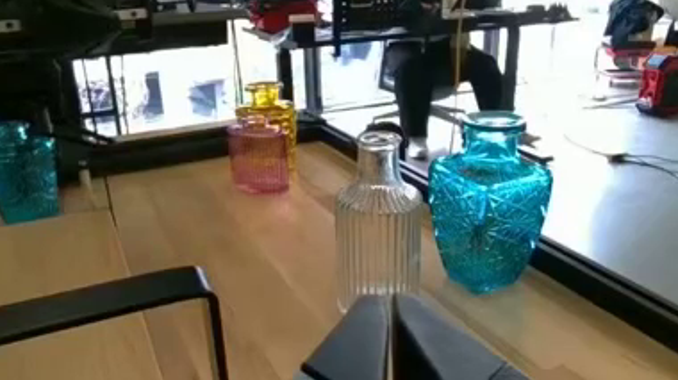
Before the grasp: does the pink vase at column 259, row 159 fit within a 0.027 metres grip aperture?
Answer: No.
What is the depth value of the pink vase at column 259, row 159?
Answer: Approx. 0.63 metres.
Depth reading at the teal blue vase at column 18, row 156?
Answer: Approx. 0.55 metres.
